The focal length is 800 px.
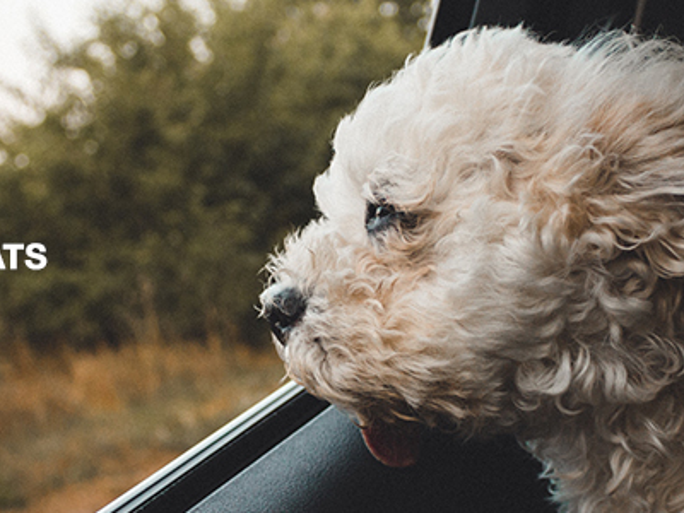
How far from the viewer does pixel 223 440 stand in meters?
1.32

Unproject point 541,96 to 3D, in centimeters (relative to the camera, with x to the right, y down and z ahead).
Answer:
(25, -20, 102)

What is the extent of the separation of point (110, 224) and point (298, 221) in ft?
4.43

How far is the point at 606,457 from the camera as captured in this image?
106cm

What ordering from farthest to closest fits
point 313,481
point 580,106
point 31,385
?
point 31,385 → point 313,481 → point 580,106

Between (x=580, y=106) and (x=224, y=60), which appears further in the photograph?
(x=224, y=60)

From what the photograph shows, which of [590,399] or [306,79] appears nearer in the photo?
[590,399]

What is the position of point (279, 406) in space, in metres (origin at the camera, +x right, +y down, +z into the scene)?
(-0.11, 0.26, 1.41)

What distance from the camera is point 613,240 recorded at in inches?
36.3

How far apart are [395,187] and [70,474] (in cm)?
331

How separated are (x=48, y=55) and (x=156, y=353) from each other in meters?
2.19

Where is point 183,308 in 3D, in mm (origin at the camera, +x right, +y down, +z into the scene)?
(-1103, 363, 5584)

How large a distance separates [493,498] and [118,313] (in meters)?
4.55

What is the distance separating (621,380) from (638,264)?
14 centimetres

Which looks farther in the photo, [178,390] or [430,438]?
[178,390]

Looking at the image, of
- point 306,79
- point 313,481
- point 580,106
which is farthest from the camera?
point 306,79

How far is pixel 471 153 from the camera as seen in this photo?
1.01 metres

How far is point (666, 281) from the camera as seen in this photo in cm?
96

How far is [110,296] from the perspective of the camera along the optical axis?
5.62 meters

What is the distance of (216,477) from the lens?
1.23 m

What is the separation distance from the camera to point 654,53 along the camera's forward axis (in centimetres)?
113

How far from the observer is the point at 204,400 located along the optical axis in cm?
493

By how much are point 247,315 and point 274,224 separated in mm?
731
